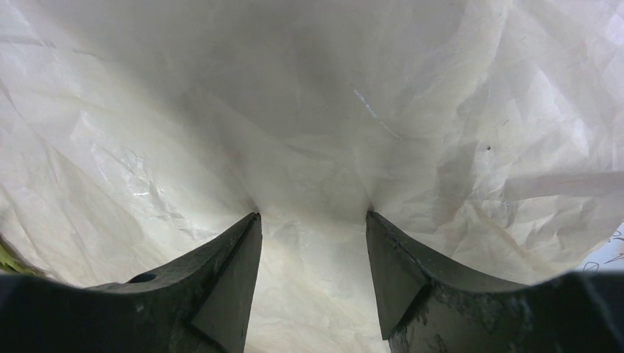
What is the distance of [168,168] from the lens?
154mm

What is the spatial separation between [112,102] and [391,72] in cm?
12.0

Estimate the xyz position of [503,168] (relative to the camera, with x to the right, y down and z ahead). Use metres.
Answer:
(0.074, -0.004, 0.124)

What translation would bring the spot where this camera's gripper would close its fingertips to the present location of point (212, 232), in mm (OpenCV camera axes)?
(-55, 10, 24)

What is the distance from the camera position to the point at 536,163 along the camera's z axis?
4.76 inches

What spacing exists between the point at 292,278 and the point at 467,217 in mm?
99

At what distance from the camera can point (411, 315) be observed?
0.080 m

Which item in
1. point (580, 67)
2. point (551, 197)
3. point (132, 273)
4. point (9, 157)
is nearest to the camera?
point (580, 67)

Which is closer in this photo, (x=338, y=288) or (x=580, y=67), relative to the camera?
(x=580, y=67)

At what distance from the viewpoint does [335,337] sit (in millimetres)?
207

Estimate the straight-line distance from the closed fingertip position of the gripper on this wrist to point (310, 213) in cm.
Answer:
0.5

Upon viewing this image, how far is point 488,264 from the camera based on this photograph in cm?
15.2

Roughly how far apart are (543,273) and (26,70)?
25.3 centimetres

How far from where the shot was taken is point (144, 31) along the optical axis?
0.120 metres

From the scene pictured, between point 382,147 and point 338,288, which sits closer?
point 382,147

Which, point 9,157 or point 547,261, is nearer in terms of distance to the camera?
point 547,261

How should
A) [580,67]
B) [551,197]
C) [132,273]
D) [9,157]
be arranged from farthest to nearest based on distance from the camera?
[132,273] > [9,157] > [551,197] > [580,67]

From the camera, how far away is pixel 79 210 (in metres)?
0.183

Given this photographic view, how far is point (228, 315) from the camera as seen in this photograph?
0.308 feet

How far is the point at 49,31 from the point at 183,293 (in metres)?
0.132

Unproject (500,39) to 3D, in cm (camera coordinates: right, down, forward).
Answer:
(5.9, -4.5, 10.1)

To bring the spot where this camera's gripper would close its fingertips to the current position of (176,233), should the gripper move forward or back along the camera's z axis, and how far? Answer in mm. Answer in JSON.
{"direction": "forward", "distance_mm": 30}

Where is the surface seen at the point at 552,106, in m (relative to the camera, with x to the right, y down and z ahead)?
(0.082, -0.026, 0.109)

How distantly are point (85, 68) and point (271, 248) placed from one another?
0.118m

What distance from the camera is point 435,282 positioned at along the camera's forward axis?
0.221ft

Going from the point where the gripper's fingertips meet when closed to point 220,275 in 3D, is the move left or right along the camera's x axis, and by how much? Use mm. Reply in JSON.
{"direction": "left", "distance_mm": 25}

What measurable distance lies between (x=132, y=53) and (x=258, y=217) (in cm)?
8.3
